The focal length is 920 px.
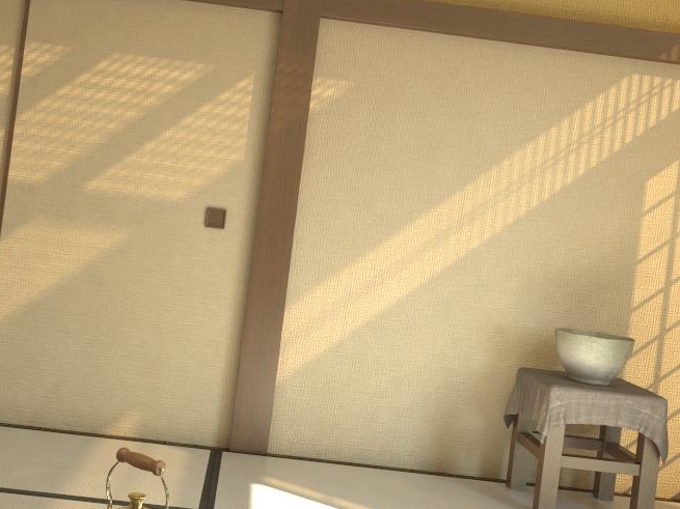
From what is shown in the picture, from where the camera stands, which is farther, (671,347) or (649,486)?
(671,347)

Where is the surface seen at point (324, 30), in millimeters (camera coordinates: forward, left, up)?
(4650, 80, 1144)

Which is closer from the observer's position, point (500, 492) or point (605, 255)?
point (500, 492)

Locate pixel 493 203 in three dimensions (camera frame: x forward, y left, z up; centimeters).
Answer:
(476, -79, 26)

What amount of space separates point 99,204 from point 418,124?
5.49ft

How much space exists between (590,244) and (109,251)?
2.46 meters

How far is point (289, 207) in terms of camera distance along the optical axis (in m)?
4.59

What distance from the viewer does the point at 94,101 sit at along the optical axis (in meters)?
4.57

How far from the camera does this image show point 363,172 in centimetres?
469

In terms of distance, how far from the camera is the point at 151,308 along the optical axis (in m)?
4.63

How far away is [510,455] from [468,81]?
74.5 inches

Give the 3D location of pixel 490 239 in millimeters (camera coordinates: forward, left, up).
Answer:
(4766, -769, 77)

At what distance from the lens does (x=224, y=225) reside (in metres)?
4.64

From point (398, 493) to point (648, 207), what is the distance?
1966mm

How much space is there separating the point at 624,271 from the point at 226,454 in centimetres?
223

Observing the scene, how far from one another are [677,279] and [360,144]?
70.1 inches

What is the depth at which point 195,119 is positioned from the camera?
15.1 ft

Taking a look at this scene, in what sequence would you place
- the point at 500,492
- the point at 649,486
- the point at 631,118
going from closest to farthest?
the point at 649,486 < the point at 500,492 < the point at 631,118

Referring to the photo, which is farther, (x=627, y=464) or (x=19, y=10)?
(x=19, y=10)

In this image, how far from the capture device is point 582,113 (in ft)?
15.7

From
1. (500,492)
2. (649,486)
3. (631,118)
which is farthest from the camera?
(631,118)

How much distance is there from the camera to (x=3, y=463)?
3.88 meters

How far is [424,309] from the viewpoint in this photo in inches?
187
